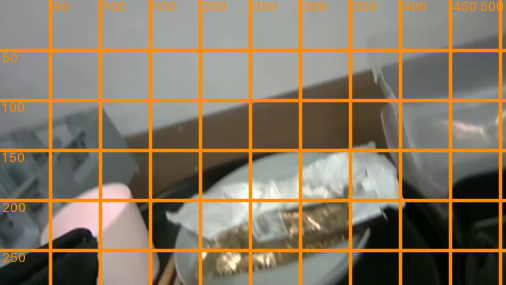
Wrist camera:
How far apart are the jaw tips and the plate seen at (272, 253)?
Approximately 9.2 in
